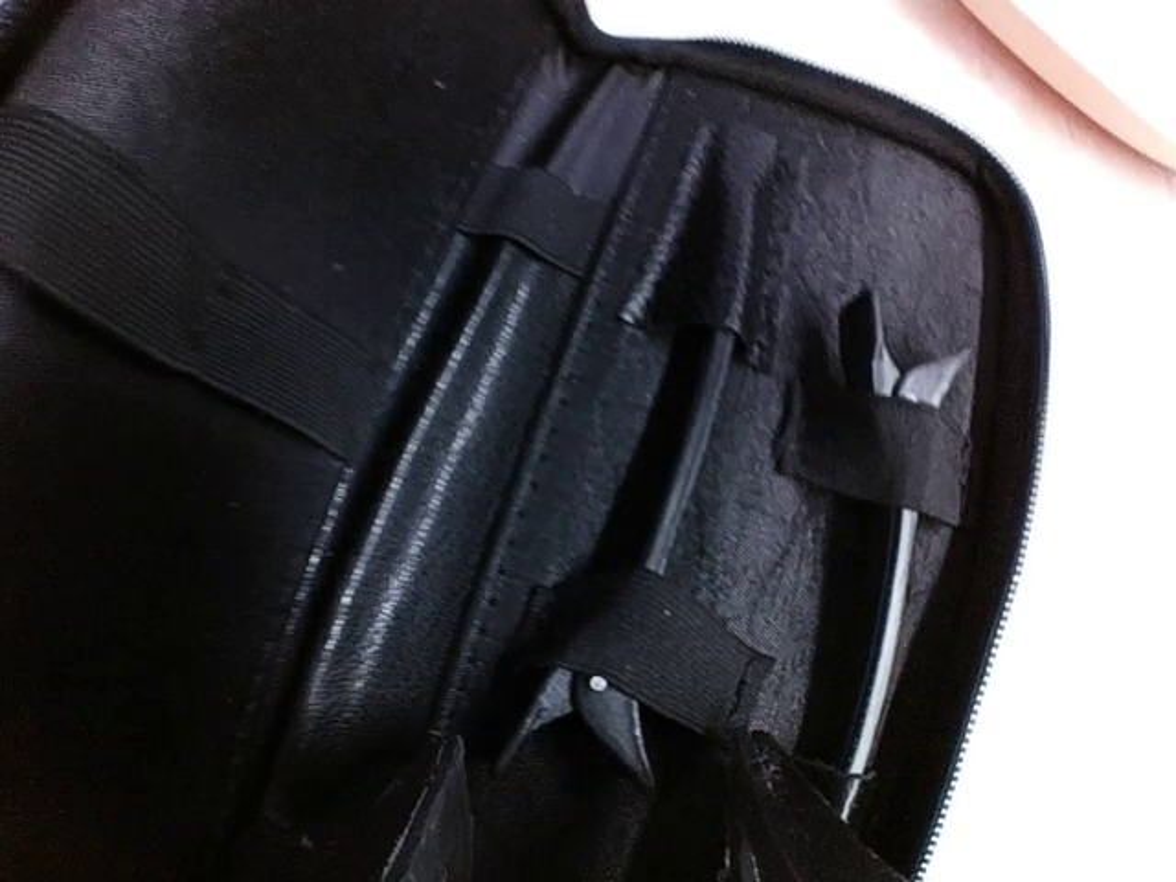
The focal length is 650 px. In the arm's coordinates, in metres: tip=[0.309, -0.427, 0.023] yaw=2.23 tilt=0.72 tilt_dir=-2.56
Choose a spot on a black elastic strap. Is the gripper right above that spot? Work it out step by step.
Black elastic strap: pixel (524, 206)
Going straight down, the gripper lands at: (597, 761)
Gap right in the image ≈ -0.011 m
Gap up in the image ≈ 0.100 m
Image right, in the arm's axes = (cos(yaw), sin(yaw)) = (cos(2.23), sin(2.23)) = (-0.612, 0.790)
Image up, in the arm's axes = (-sin(yaw), cos(yaw)) = (-0.790, -0.612)
Move = gap right × image right + gap up × image up = -0.011 × (-0.612, 0.790) + 0.100 × (-0.790, -0.612) = (-0.072, -0.070) m
Goal = tip + move = (0.309, -0.427) + (-0.072, -0.070) = (0.237, -0.497) m
Distance to move = √((-0.072)² + (-0.070)²) = 0.100 m
Lined up (within 0.02 m)? 0.100 ≥ 0.02, so no
